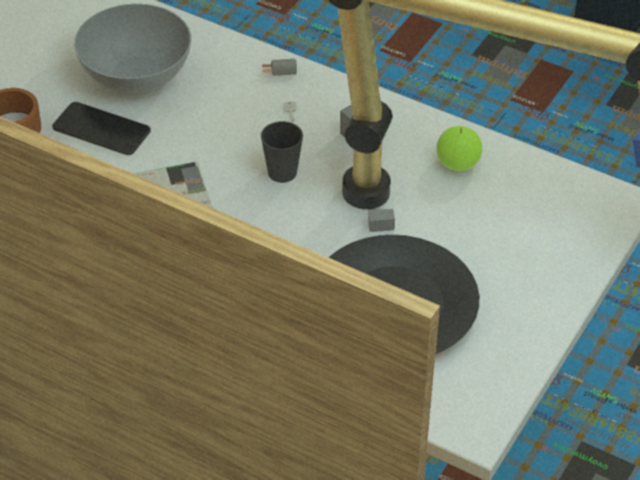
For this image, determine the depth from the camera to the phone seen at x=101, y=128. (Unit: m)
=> 2.73 m
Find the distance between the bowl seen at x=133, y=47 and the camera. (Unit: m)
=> 2.86 m
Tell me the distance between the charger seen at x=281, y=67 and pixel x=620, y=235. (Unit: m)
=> 0.64 m
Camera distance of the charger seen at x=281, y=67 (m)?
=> 2.82 m
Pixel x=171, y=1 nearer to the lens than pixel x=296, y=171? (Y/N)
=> N
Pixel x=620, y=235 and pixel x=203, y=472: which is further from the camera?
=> Pixel x=620, y=235
